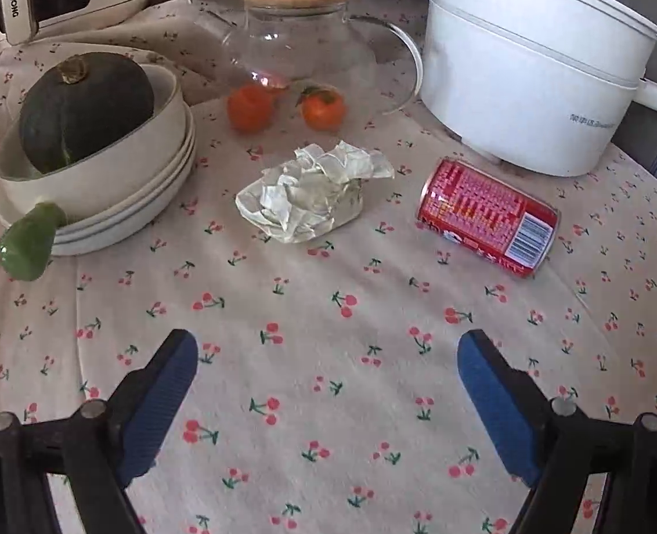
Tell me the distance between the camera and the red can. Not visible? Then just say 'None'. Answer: About 18.8 cm.
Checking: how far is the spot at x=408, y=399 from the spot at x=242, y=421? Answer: I get 8.1 cm.
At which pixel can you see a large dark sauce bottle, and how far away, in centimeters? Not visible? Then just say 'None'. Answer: None
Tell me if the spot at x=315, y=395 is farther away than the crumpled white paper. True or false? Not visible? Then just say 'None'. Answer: False.
